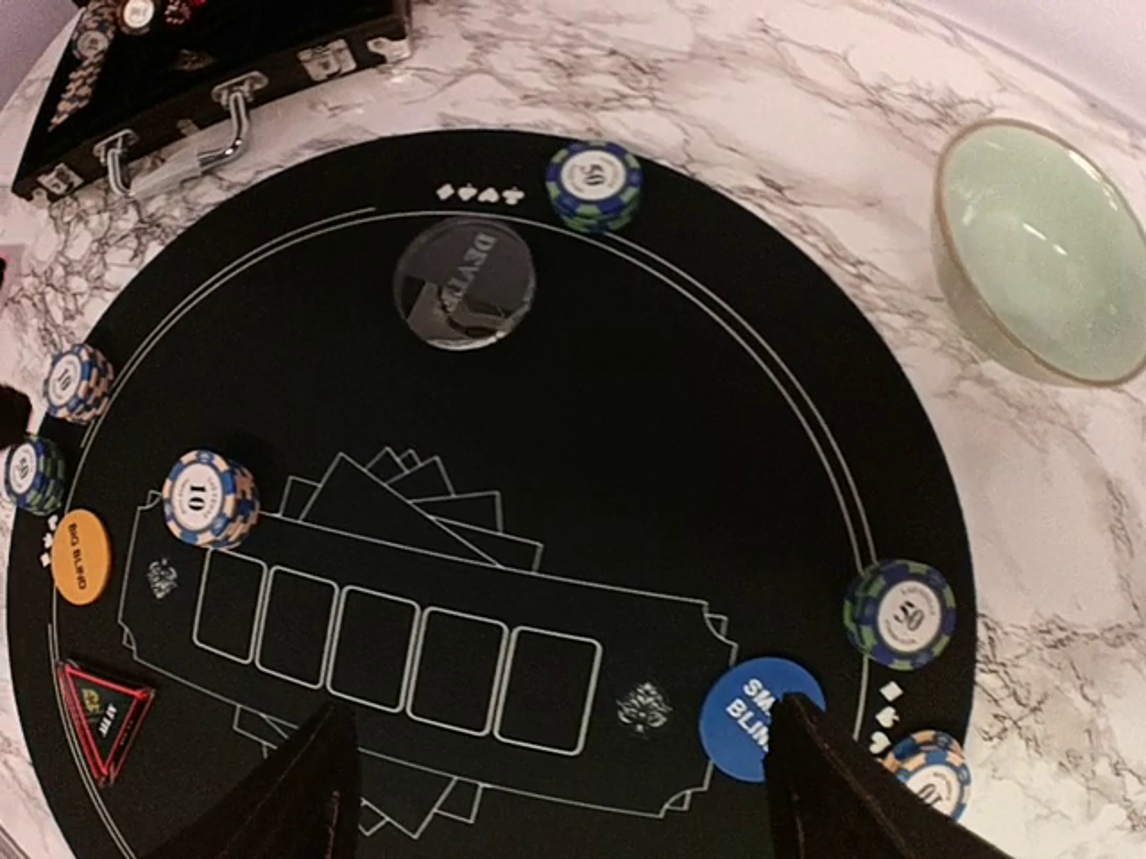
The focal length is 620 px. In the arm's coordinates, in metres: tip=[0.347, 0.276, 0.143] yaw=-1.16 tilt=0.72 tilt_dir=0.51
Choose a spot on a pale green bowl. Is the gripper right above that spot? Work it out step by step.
Pale green bowl: at (1041, 242)
Going straight down, the gripper lands at: (592, 655)
Offset right in the picture ≈ 0.208 m
Offset up in the picture ≈ 0.156 m
Picture right, in the arm's axes = (cos(yaw), sin(yaw)) = (cos(-1.16), sin(-1.16)) = (0.399, -0.917)
Picture up, in the arm's axes = (-sin(yaw), cos(yaw)) = (0.917, 0.399)
Move = offset right × picture right + offset up × picture up = 0.208 × (0.399, -0.917) + 0.156 × (0.917, 0.399) = (0.226, -0.128) m
Goal = tip + move = (0.347, 0.276) + (0.226, -0.128) = (0.573, 0.148) m
Length of the move = √(0.226² + (-0.128)²) = 0.260 m
Lined up (within 0.02 m)? 0.260 ≥ 0.02, so no
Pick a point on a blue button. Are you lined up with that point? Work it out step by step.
Blue button: at (738, 705)
Going straight down, the gripper lands at: (592, 655)
Offset right in the picture ≈ 0.054 m
Offset up in the picture ≈ -0.022 m
Picture right, in the arm's axes = (cos(yaw), sin(yaw)) = (cos(-1.16), sin(-1.16)) = (0.399, -0.917)
Picture up, in the arm's axes = (-sin(yaw), cos(yaw)) = (0.917, 0.399)
Move = offset right × picture right + offset up × picture up = 0.054 × (0.399, -0.917) + (-0.022) × (0.917, 0.399) = (0.001, -0.058) m
Goal = tip + move = (0.347, 0.276) + (0.001, -0.058) = (0.348, 0.218) m
Length of the move = √(0.001² + (-0.058)²) = 0.058 m
Lined up (within 0.02 m)? 0.058 ≥ 0.02, so no
